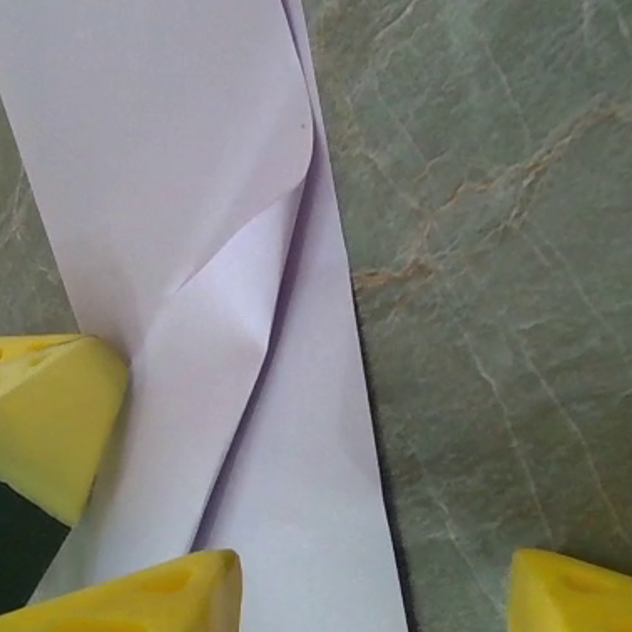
the paper at (x=151, y=61) forward offset from the gripper tips along the gripper's pointing direction (cm)	8.5
hand lateral shift for the paper at (x=151, y=61) (cm)	left: 4.9
